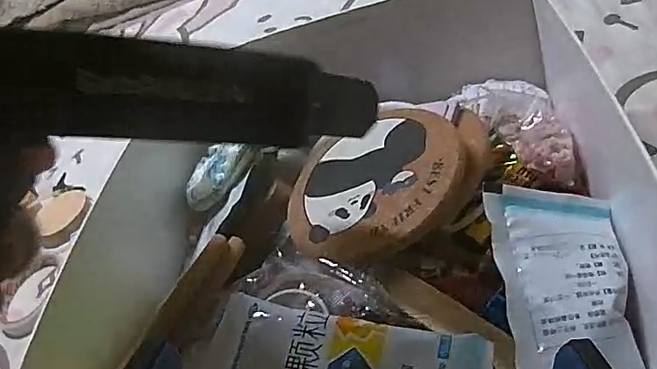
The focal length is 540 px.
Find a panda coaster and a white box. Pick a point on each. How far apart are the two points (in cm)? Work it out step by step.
Panda coaster: pixel (367, 196), depth ≈ 25.7 cm
White box: pixel (420, 46), depth ≈ 35.3 cm
Difference in the image plane ≈ 10.8 cm
Depth difference = 35.3 - 25.7 = 9.6 cm
Distance = √(difference in the image plane² + depth difference²) = √(10.8² + 9.6²) = 14.4 cm
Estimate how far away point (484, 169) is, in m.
0.26
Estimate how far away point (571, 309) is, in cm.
19.6
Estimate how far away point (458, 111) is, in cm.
28.7
